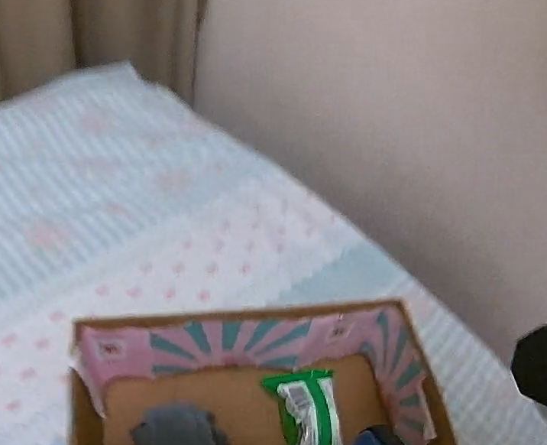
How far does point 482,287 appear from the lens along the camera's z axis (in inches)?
27.58

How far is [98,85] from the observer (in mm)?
808

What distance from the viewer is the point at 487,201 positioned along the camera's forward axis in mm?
643

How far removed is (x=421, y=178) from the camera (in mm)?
716

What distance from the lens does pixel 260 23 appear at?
0.803 meters

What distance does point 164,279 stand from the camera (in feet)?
1.886

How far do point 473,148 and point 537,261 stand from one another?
182 millimetres

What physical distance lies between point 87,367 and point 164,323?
0.272ft

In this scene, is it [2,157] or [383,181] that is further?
[383,181]

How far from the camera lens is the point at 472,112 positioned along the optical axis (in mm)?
606

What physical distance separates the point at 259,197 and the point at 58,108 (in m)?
0.374

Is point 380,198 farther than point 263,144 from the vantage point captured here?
No

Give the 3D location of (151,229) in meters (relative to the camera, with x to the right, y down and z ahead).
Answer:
(-0.165, 0.009, 0.630)

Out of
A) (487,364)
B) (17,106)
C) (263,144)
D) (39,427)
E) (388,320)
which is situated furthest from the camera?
(263,144)

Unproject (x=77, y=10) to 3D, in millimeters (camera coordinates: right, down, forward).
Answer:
(-355, -436, 814)

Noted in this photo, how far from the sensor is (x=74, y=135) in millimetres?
708

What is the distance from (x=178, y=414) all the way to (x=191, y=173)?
41.1 cm

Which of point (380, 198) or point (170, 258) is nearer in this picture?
point (170, 258)

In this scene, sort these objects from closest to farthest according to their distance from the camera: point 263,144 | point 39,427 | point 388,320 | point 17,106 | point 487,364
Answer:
1. point 39,427
2. point 388,320
3. point 487,364
4. point 17,106
5. point 263,144

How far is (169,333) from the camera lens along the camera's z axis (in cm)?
42.4

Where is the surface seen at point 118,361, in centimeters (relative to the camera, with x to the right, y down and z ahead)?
(-15.2, 13.7, 43.4)

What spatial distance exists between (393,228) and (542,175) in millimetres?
294

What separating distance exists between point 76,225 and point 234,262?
221 mm
